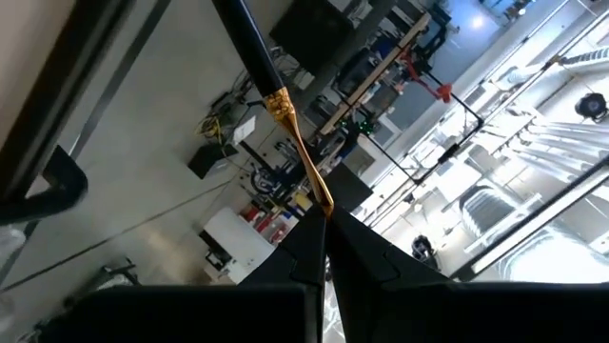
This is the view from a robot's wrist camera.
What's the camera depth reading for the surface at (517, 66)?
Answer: Estimated at 443cm.
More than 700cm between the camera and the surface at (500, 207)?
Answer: No
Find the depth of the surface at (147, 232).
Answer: It's roughly 373cm from the lens.
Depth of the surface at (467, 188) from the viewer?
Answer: It's about 397cm away.
